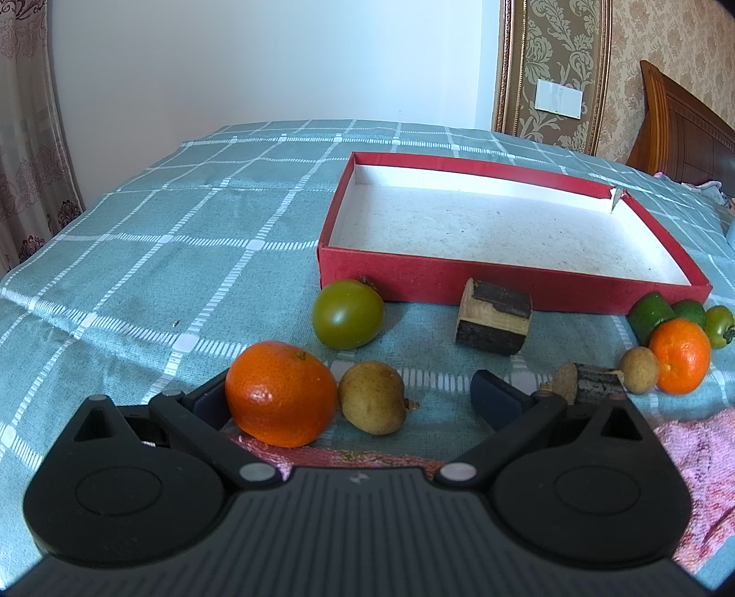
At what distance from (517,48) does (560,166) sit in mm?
443

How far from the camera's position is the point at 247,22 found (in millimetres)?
603

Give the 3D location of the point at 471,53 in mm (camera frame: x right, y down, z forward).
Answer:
(296, -627, 709)

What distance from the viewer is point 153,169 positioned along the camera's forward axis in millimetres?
431

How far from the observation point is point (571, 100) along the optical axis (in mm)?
721

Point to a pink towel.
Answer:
(689,455)

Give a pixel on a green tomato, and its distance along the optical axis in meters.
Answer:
(348, 313), 0.155 meters

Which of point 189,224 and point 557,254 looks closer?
point 557,254

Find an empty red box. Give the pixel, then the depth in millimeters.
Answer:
(506, 280), 175 millimeters

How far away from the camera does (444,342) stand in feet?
0.57

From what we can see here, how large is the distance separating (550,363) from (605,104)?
113.0 centimetres

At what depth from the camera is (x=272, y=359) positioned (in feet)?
0.39

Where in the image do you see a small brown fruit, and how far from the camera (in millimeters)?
(640, 364), 132 millimeters

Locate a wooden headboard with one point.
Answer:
(680, 124)

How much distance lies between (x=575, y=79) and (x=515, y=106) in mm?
239

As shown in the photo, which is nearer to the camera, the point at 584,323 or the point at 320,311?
the point at 320,311

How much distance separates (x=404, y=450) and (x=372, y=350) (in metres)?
0.06

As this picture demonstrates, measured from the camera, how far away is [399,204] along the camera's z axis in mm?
297

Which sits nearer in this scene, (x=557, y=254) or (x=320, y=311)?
(x=320, y=311)

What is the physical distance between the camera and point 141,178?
392 millimetres

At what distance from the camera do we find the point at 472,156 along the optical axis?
1.473ft

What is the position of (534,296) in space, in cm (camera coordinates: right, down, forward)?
(10.3, 0.3, 18.2)
